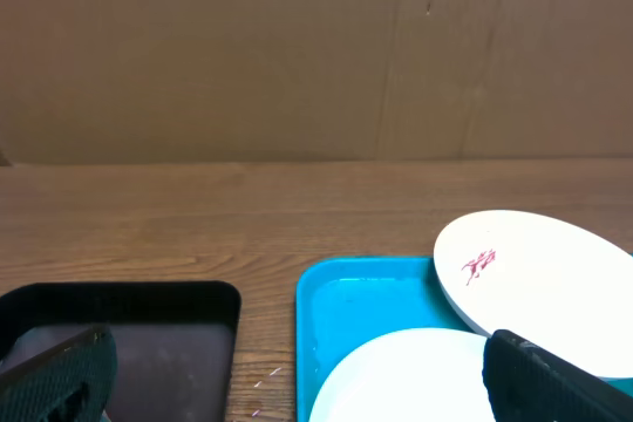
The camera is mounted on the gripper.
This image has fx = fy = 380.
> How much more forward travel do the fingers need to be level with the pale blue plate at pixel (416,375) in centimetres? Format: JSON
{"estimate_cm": 11.7}
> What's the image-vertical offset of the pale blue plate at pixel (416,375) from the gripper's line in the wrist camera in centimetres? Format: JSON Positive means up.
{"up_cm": -14.8}
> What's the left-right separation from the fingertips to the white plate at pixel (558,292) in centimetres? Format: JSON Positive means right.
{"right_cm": 23.2}
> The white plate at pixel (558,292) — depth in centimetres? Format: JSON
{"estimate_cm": 33.8}
